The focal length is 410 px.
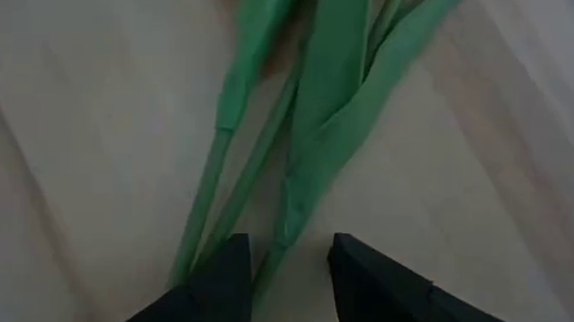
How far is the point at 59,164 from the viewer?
0.346 feet

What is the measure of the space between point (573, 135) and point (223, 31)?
0.10 m

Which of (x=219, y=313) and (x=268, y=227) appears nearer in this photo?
(x=219, y=313)

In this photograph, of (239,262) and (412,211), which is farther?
(412,211)

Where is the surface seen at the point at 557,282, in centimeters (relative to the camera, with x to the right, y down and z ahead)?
(6.9, 3.1, 10.7)

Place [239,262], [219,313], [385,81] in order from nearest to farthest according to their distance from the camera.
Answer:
[219,313]
[239,262]
[385,81]

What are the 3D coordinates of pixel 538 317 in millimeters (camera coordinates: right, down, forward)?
(63, 40, 105)

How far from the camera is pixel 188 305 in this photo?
0.06 meters

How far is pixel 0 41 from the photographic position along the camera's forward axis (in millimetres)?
110

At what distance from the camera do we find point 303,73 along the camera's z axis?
0.10m

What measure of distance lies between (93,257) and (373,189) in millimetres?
76

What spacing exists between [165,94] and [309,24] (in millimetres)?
43

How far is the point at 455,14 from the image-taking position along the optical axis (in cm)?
11.7

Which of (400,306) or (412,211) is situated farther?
(412,211)

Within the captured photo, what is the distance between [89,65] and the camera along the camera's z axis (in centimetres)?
11.0

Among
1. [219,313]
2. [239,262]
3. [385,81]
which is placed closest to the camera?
[219,313]

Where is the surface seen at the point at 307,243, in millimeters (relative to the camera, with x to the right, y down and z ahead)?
(5, 21, 104)

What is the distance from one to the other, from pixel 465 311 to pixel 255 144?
6.1 cm

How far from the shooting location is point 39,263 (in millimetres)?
101

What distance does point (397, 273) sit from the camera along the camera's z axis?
0.08 m

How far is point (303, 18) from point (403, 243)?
65 millimetres

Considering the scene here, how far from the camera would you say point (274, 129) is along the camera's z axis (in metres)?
0.10

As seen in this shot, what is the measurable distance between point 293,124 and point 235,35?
0.109 feet
